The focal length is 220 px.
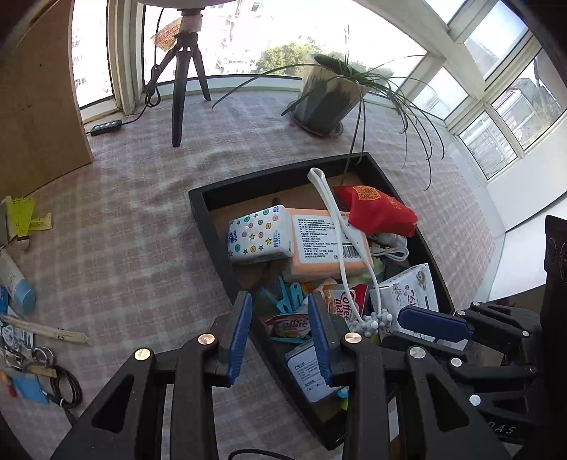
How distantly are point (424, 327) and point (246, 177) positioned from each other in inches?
9.67

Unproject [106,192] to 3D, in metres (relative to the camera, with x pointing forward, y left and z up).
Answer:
(0.239, 0.254, 0.070)

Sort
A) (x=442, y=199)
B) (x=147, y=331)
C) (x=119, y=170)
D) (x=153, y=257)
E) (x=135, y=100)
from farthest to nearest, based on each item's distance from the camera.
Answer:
(x=442, y=199), (x=135, y=100), (x=119, y=170), (x=153, y=257), (x=147, y=331)

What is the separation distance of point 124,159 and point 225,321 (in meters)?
0.328

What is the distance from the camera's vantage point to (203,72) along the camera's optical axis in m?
0.280

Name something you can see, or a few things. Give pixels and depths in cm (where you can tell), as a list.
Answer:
- red pouch (376,211): 27.9 cm
- wooden stick (46,329)
- potted plant (326,103): 33.5 cm
- tripod (181,92): 24.6 cm
- white beaded strap (337,226): 26.2 cm
- blue-capped tube (18,283)

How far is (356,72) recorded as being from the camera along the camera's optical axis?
318 mm

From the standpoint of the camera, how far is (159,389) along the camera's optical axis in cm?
5.8

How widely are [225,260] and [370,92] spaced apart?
76.4cm

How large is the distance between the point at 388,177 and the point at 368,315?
1.085ft

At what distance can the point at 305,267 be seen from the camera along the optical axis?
232mm

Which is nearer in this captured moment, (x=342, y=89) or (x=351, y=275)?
(x=351, y=275)

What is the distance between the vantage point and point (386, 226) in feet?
0.917

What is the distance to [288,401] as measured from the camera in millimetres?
214

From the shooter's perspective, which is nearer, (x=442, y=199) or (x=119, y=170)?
(x=119, y=170)

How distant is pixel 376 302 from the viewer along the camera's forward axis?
0.240 meters

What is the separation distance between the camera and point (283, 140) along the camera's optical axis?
375 millimetres

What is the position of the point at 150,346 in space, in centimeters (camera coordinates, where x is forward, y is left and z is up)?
(19.5, 14.8, -12.1)
